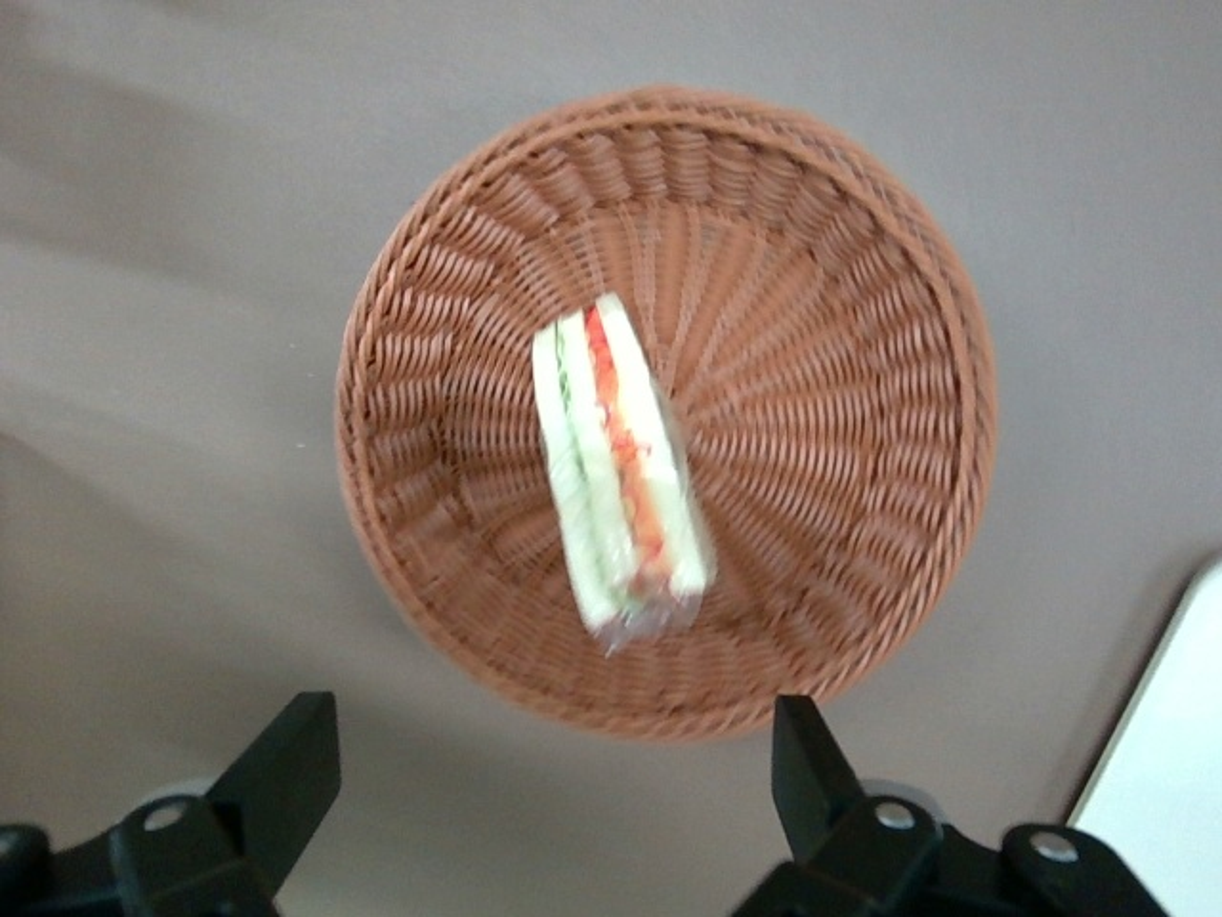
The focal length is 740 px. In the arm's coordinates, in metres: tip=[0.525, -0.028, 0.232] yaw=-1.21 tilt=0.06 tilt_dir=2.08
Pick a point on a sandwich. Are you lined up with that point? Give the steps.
Sandwich: at (617, 474)
Going straight down, the gripper lands at: (600, 556)
Gap right in the image: about 0.005 m
Gap up in the image: about 0.028 m
Image right, in the arm's axes = (cos(yaw), sin(yaw)) = (cos(-1.21), sin(-1.21)) = (0.353, -0.936)
Image up, in the arm's axes = (-sin(yaw), cos(yaw)) = (0.936, 0.353)
Move = gap right * image right + gap up * image up = 0.005 * (0.353, -0.936) + 0.028 * (0.936, 0.353) = (0.028, 0.005) m
Target = tip + move = (0.525, -0.028) + (0.028, 0.005) = (0.553, -0.023) m
Distance to move = sqrt(0.028^2 + 0.005^2) = 0.028 m
Lined up (within 0.02 m)? 0.028 >= 0.02, so no
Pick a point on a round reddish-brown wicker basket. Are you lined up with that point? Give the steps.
Round reddish-brown wicker basket: at (858, 381)
Going straight down, the gripper lands at: (600, 556)
Gap right in the image: about 0.118 m
Gap up in the image: about 0.058 m
Image right, in the arm's axes = (cos(yaw), sin(yaw)) = (cos(-1.21), sin(-1.21)) = (0.353, -0.936)
Image up, in the arm's axes = (-sin(yaw), cos(yaw)) = (0.936, 0.353)
Move = gap right * image right + gap up * image up = 0.118 * (0.353, -0.936) + 0.058 * (0.936, 0.353) = (0.096, -0.090) m
Target = tip + move = (0.525, -0.028) + (0.096, -0.090) = (0.621, -0.118) m
Distance to move = sqrt(0.096^2 + (-0.090)^2) = 0.132 m
Lined up (within 0.02 m)? 0.132 >= 0.02, so no
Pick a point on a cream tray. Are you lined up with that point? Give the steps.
Cream tray: at (1169, 765)
Going straight down, the gripper lands at: (600, 556)
Gap right in the image: about 0.300 m
Gap up in the image: about -0.153 m
Image right, in the arm's axes = (cos(yaw), sin(yaw)) = (cos(-1.21), sin(-1.21)) = (0.353, -0.936)
Image up, in the arm's axes = (-sin(yaw), cos(yaw)) = (0.936, 0.353)
Move = gap right * image right + gap up * image up = 0.300 * (0.353, -0.936) + (-0.153) * (0.936, 0.353) = (-0.037, -0.335) m
Target = tip + move = (0.525, -0.028) + (-0.037, -0.335) = (0.488, -0.363) m
Distance to move = sqrt((-0.037)^2 + (-0.335)^2) = 0.337 m
Lined up (within 0.02 m)? 0.337 >= 0.02, so no
